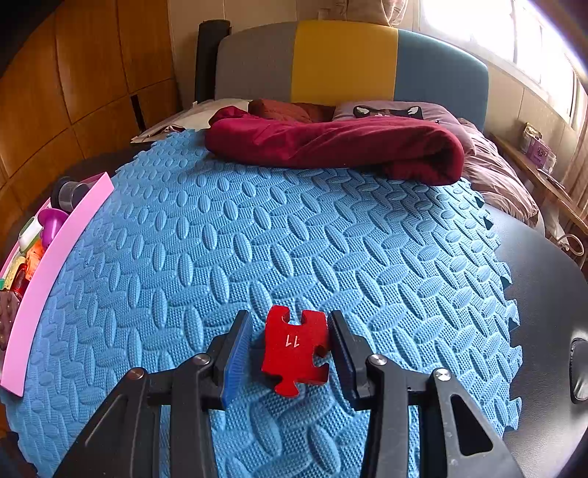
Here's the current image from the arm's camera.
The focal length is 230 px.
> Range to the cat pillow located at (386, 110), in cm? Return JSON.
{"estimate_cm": 50.9}
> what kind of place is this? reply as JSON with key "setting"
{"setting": "bedroom"}
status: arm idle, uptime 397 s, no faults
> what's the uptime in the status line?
The uptime is 397 s.
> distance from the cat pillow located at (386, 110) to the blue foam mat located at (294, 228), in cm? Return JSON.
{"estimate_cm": 58.6}
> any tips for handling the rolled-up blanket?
It's soft and will deform, so pinch a thick fold and lift slowly to keep it from unrolling.
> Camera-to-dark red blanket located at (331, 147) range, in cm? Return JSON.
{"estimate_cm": 21.6}
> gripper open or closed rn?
Open, at least partly
